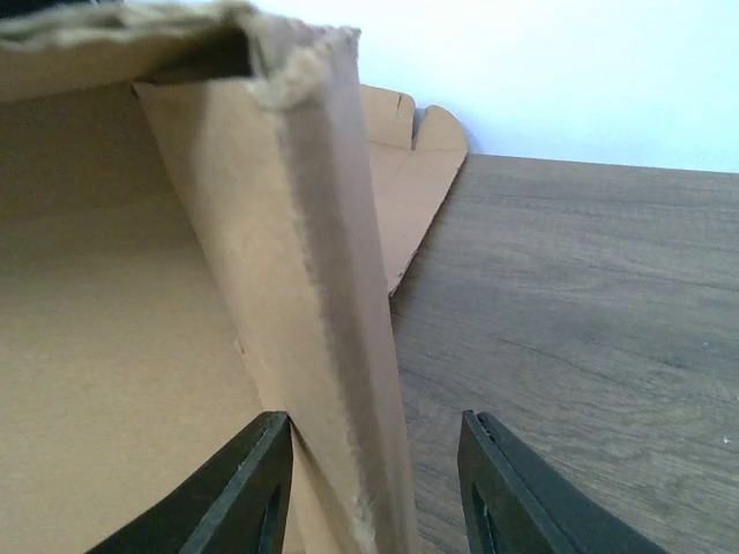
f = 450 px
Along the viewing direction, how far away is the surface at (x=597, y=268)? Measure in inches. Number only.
11.7

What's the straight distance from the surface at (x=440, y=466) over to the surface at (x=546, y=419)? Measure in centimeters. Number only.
5.6

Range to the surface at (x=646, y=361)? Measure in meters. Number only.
0.232

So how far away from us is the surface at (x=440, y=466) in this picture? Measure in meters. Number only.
0.201

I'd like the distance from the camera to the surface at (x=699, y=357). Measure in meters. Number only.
0.229

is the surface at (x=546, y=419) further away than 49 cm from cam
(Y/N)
N

